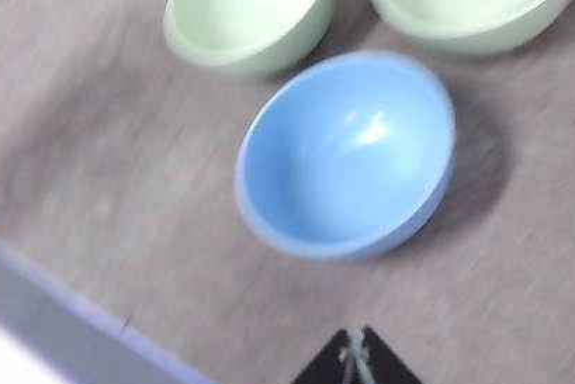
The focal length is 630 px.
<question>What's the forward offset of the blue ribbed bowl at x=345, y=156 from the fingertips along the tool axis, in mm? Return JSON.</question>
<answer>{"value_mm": 302}</answer>
